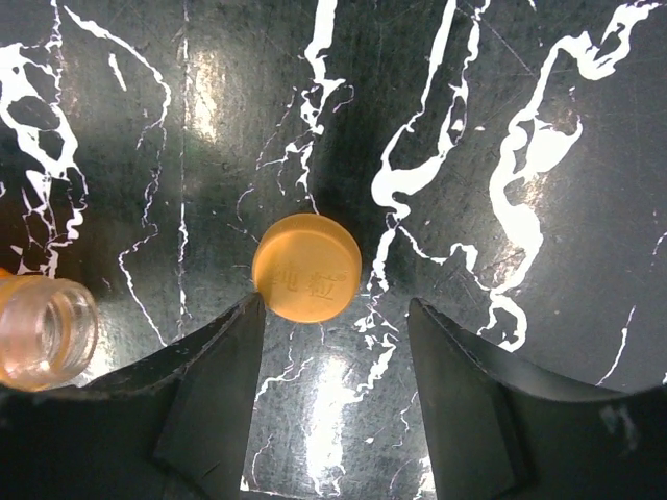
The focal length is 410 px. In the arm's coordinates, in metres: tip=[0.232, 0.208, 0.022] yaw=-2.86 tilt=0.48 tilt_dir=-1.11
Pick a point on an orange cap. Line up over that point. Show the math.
Orange cap: pixel (306, 266)
Where the gripper would land: (332, 307)
Error right in the image ≈ -0.008 m
Error up in the image ≈ 0.018 m
Image right, in the arm's axes = (cos(yaw), sin(yaw)) = (cos(-2.86), sin(-2.86)) = (-0.961, -0.278)
Image up, in the arm's axes = (-sin(yaw), cos(yaw)) = (0.278, -0.961)
Move = error right × image right + error up × image up = -0.008 × (-0.961, -0.278) + 0.018 × (0.278, -0.961) = (0.013, -0.015) m
New position = tip + move = (0.232, 0.208) + (0.013, -0.015) = (0.245, 0.193) m
Distance to move = √(0.013² + (-0.015)²) = 0.01985 m
Already lined up (within 0.02 m)? 0.01985 < 0.02, so yes
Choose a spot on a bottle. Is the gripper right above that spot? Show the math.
Bottle: pixel (49, 323)
Where the gripper would land: (332, 307)
Error right in the image ≈ -0.096 m
Error up in the image ≈ 0.001 m
Image right, in the arm's axes = (cos(yaw), sin(yaw)) = (cos(-2.86), sin(-2.86)) = (-0.961, -0.278)
Image up, in the arm's axes = (-sin(yaw), cos(yaw)) = (0.278, -0.961)
Move = error right × image right + error up × image up = -0.096 × (-0.961, -0.278) + 0.001 × (0.278, -0.961) = (0.093, 0.026) m
New position = tip + move = (0.232, 0.208) + (0.093, 0.026) = (0.325, 0.234) m
Distance to move = √(0.093² + 0.026²) = 0.097 m
Lined up (within 0.02 m)? 0.097 ≥ 0.02, so no
